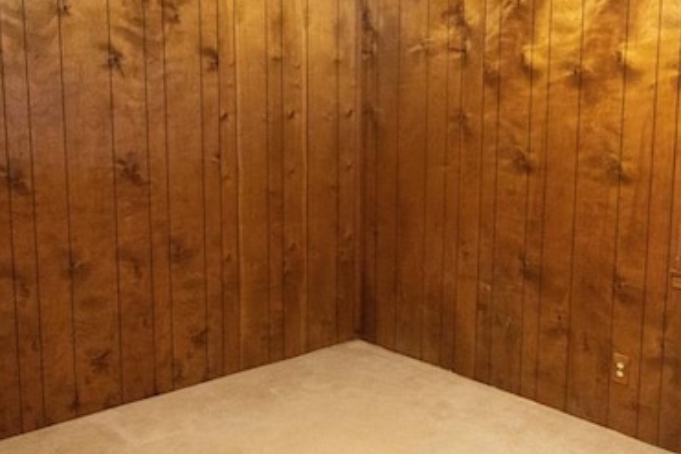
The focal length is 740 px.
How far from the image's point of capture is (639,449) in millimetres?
3183

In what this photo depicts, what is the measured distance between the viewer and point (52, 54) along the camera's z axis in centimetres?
327

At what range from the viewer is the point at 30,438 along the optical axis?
3378 millimetres

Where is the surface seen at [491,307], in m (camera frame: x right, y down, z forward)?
(0.78, 0.42, 3.83)

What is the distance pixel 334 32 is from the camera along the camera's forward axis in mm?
4237

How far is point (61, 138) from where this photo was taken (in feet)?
11.0

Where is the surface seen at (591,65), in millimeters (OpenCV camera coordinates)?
(1119, -719, 3211)

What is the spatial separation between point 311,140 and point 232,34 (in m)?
0.77

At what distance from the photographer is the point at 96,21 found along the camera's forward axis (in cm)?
336

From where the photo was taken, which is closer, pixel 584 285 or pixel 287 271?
pixel 584 285

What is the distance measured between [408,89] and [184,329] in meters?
1.77

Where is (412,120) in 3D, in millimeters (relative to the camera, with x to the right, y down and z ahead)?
(404, -599, 4110)

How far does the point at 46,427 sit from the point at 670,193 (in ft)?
9.63

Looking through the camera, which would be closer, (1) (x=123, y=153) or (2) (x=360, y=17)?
(1) (x=123, y=153)

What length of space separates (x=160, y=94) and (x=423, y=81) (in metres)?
1.39

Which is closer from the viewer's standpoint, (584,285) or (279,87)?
(584,285)

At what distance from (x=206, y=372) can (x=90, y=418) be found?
64cm

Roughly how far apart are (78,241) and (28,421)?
83cm

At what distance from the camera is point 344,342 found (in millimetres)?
4599

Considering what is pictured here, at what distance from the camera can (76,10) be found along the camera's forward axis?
330cm

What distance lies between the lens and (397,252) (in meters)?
4.33
